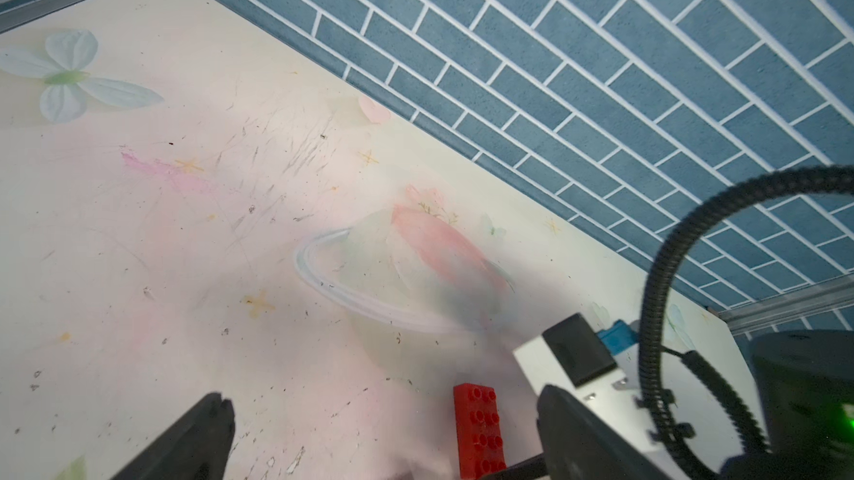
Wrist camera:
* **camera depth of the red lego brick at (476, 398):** 27.4 cm
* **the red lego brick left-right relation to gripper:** right
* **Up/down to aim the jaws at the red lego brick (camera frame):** down
